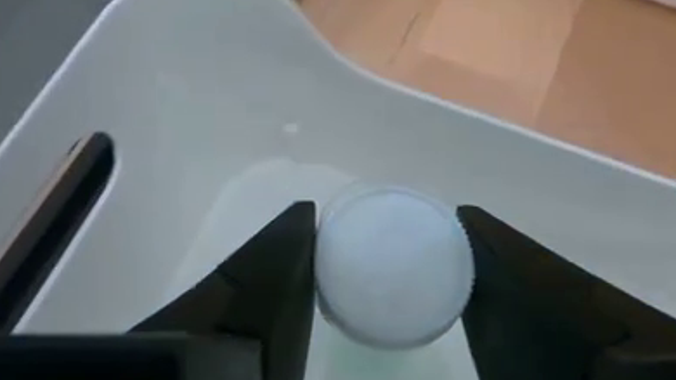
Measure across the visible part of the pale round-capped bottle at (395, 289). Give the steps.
Real size ≈ 2.5 cm
Opposite edges: (387, 188), (401, 348)
Size in pixels = √((401 − 387)² + (348 − 188)²) = 161 px
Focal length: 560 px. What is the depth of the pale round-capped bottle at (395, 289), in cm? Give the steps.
Depth = focal length × real size ÷ size in pixels = 560 × 2.5 ÷ 161 = 8.7 cm
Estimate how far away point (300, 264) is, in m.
0.080
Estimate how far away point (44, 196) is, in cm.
10.7
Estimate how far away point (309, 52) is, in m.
0.129
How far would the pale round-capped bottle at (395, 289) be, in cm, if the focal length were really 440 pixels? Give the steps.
Depth = focal length × real size ÷ size in pixels = 440 × 2.5 ÷ 161 = 6.8 cm
